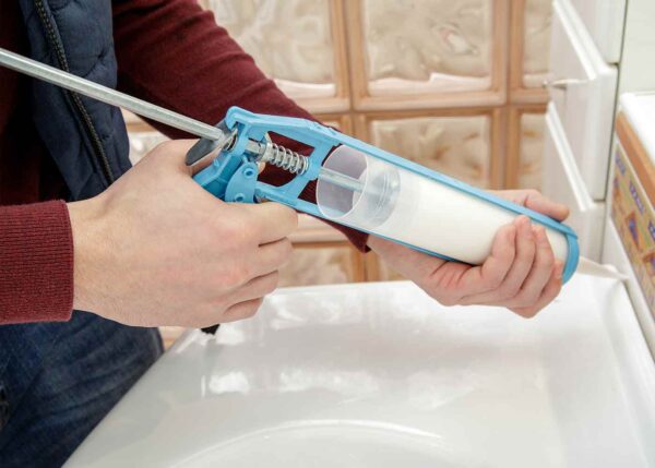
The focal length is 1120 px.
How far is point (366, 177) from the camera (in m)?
0.878
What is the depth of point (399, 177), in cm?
88.6
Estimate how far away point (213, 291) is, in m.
0.833
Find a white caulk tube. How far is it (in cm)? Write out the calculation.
Pixel: (426, 210)
Edges: (319, 181), (576, 251)
Size in the image = sqrt((576 - 319)**2 + (251 - 181)**2) = 266 px
True size ~ 21.4 cm
Depth = focal length * true size / size in the image = 1120 * 21.4 / 266 = 90.1 cm
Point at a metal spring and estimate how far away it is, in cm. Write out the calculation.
Pixel: (285, 158)
Edges: (264, 152), (308, 167)
Size in the image = sqrt((308 - 264)**2 + (167 - 152)**2) = 46 px
True size ~ 3.4 cm
Depth = focal length * true size / size in the image = 1120 * 3.4 / 46 = 82.8 cm
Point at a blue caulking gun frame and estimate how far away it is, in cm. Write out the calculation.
Pixel: (307, 169)
Edges: (199, 143), (575, 235)
Size in the image = sqrt((575 - 199)**2 + (235 - 143)**2) = 387 px
True size ~ 28.7 cm
Depth = focal length * true size / size in the image = 1120 * 28.7 / 387 = 83.1 cm
